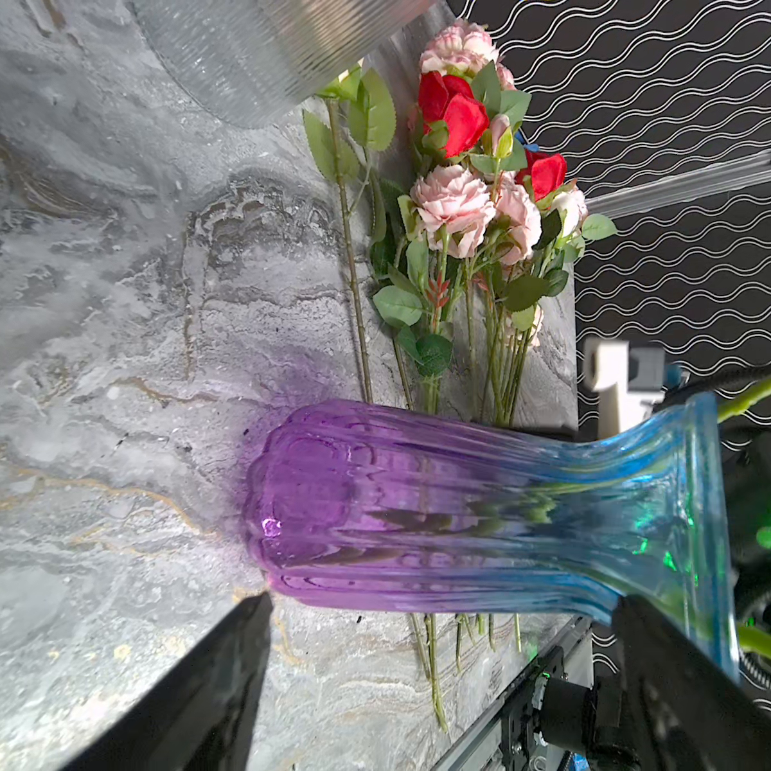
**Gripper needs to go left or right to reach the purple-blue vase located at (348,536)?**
It's left for the purple-blue vase located at (348,536).

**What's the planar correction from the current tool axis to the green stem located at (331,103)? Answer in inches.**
It's 3.1 in left and 4.1 in up in the gripper's frame.

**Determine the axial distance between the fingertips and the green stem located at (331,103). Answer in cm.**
Approx. 29.5 cm.

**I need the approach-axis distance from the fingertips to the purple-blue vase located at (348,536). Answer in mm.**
Approximately 84 mm.

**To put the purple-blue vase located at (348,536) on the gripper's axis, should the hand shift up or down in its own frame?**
The gripper should go down.

